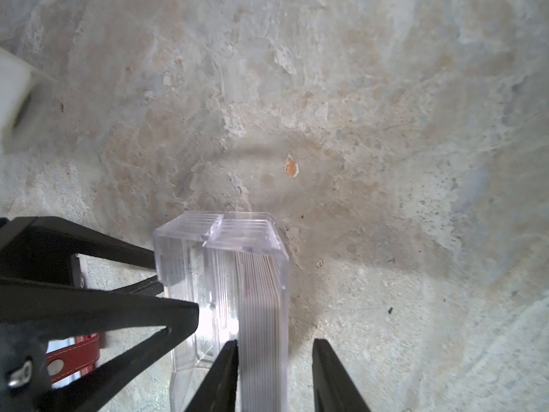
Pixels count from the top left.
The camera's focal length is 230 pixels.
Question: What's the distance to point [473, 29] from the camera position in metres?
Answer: 0.106 m

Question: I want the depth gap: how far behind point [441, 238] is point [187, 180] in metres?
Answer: 0.038 m

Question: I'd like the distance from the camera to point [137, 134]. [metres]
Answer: 0.161 m

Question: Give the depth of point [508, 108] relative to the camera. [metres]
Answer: 0.105 m

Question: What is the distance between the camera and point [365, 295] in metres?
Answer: 0.129 m

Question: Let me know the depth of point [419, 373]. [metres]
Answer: 0.125 m

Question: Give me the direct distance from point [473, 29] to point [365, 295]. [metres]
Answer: 0.127 m

